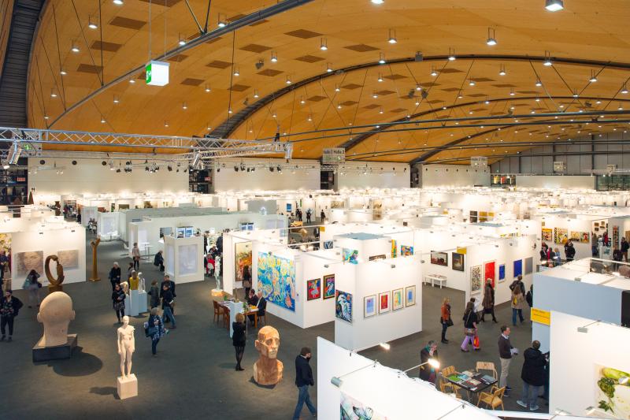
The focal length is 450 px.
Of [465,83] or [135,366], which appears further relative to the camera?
[465,83]

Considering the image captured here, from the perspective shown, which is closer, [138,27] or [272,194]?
[138,27]

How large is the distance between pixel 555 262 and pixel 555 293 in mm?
9202

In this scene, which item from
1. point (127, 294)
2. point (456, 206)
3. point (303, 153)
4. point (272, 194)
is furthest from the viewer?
point (303, 153)

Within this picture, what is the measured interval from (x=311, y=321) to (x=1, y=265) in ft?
36.2

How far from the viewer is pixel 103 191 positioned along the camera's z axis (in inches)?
1421

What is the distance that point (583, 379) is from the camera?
6418 mm

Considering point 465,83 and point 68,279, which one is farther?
point 465,83

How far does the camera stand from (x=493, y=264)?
1330cm

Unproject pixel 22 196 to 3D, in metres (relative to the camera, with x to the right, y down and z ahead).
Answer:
(-21.88, -1.00, 33.53)

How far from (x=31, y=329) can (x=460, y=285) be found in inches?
475

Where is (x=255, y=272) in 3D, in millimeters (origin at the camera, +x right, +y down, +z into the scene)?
(-1749, 1830, 13188)

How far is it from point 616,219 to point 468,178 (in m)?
46.5

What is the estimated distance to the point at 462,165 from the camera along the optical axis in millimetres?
62938

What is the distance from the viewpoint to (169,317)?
1095 cm

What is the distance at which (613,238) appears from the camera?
59.9 feet

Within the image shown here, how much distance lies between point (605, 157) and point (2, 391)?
2311 inches

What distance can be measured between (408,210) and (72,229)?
627 inches

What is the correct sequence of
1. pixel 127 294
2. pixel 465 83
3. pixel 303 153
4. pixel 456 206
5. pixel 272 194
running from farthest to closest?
pixel 303 153
pixel 272 194
pixel 456 206
pixel 465 83
pixel 127 294

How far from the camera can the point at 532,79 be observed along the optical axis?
72.2ft

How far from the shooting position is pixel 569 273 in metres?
8.77

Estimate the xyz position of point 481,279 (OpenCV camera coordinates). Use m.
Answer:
(4.86, 2.02, 13.08)

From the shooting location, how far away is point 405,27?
583 inches
